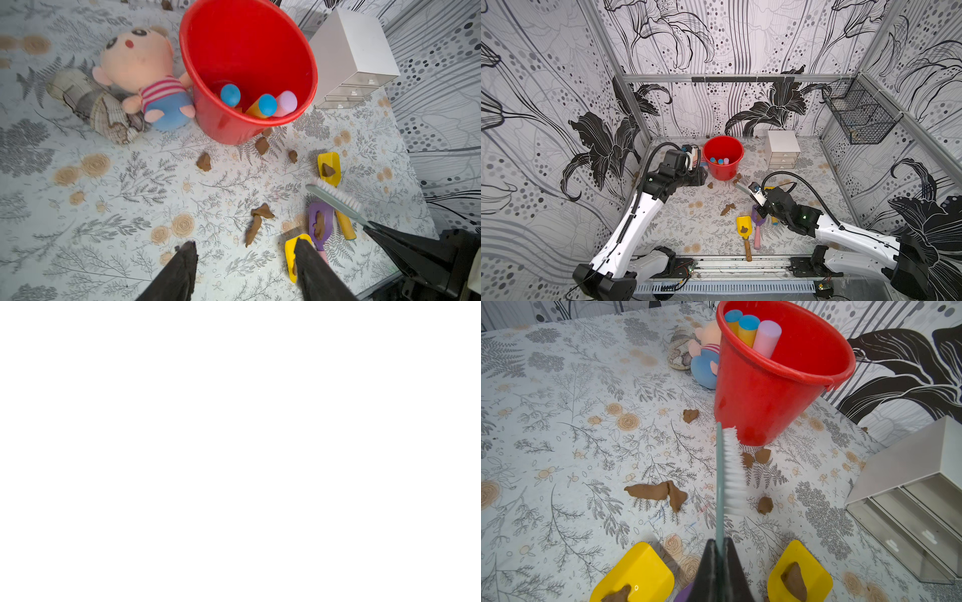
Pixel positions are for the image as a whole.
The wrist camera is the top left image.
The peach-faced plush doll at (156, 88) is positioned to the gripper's left.
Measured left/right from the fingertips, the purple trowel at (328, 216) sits 20.6 centimeters right.
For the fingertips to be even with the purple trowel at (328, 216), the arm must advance 23.7 centimeters.
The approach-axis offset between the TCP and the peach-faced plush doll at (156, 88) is 23.9 centimeters.
